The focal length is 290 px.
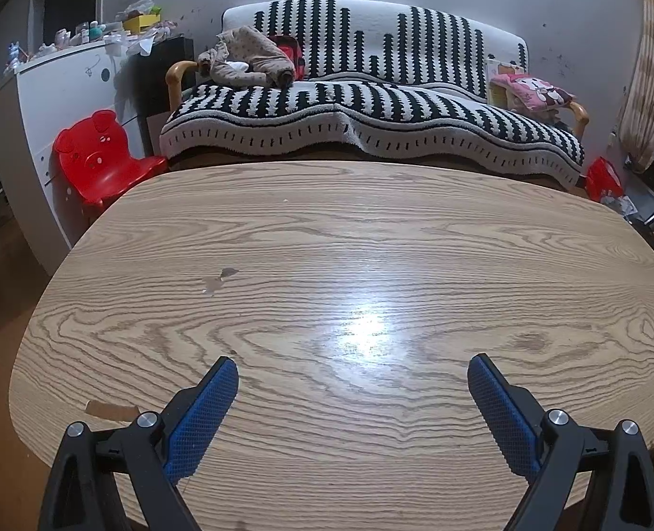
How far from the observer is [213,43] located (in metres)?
1.152

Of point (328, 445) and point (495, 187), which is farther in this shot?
point (495, 187)

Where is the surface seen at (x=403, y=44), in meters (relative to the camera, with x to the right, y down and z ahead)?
(0.334, -1.047, 1.056)

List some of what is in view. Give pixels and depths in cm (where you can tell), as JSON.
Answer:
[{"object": "brown cardboard scrap", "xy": [111, 409]}, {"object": "black-and-white striped sofa", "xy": [373, 106], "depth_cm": 81.9}, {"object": "wooden oval table", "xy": [349, 263], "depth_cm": 30.6}, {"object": "white cabinet", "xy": [63, 92]}, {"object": "pink cushion", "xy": [532, 92], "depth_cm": 85.6}]

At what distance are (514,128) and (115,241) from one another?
3.813 feet

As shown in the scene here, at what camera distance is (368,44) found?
1067mm

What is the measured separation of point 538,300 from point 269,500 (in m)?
0.324

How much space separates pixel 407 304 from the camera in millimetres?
266

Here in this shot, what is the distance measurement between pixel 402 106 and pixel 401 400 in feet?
2.941

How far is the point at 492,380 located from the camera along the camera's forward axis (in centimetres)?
8.4

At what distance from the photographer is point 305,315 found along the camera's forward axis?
0.257 metres

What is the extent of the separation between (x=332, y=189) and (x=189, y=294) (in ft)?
0.819

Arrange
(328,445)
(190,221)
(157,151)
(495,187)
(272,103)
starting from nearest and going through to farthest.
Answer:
1. (328,445)
2. (190,221)
3. (495,187)
4. (272,103)
5. (157,151)

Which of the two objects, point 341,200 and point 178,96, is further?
point 178,96

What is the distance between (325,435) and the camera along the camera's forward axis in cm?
18.0

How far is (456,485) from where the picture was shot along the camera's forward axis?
14.4 cm

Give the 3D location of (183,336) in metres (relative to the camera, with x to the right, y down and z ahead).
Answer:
(-0.131, 0.063, 0.238)

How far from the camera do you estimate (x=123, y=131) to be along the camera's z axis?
34.34 inches
